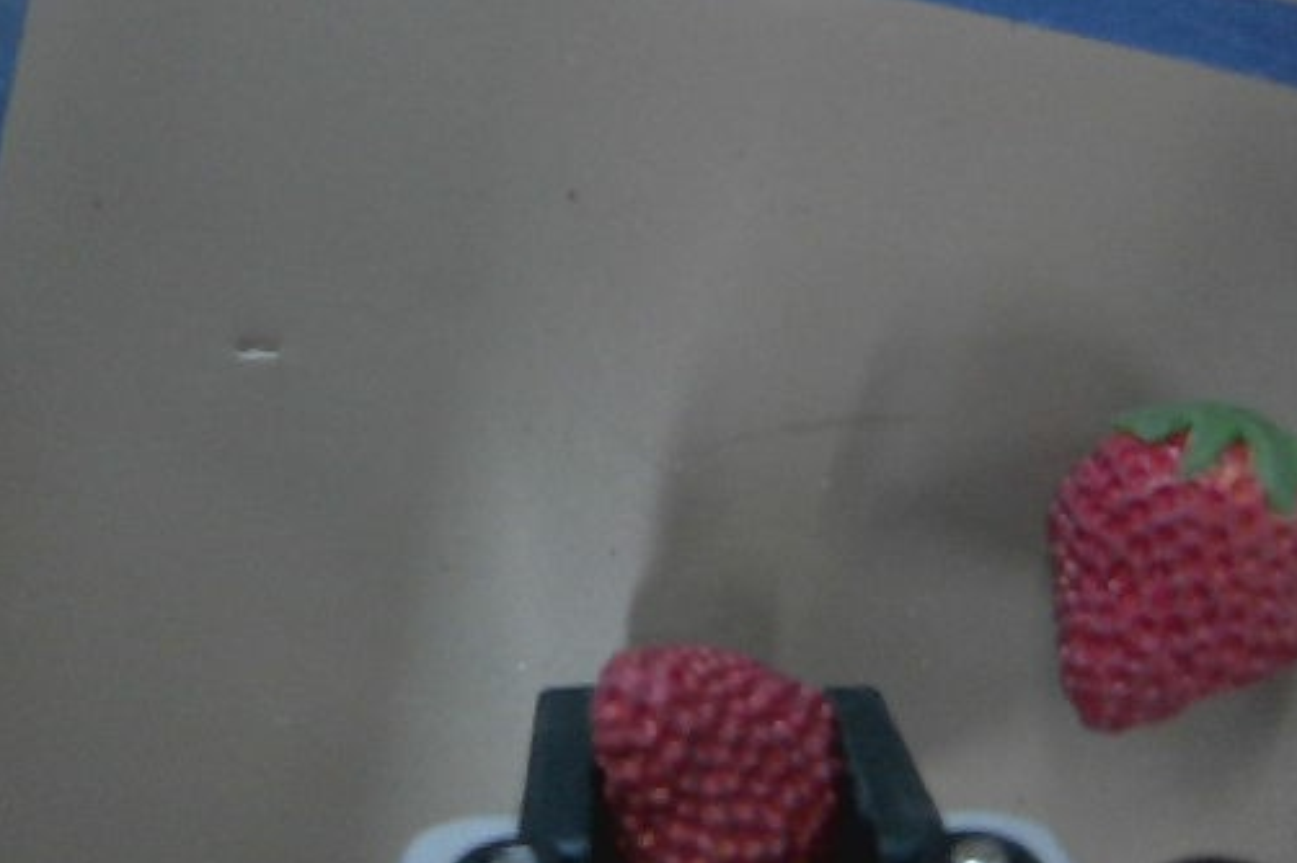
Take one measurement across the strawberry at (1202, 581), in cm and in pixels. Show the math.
Physical span ~ 3.1 cm
Opposite edges: (1187, 407), (1212, 692)
Span in the image = sqrt((1212 - 1187)**2 + (692 - 407)**2) = 286 px
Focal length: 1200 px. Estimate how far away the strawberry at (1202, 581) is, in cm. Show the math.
Distance from the camera = focal length * physical span / span in the image = 1200 * 3.1 / 286 = 13.0 cm
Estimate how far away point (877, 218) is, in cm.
15.6
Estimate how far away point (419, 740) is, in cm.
17.2
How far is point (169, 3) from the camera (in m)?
0.168
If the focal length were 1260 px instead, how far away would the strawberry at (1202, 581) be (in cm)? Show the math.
Distance from the camera = focal length * physical span / span in the image = 1260 * 3.1 / 286 = 13.7 cm
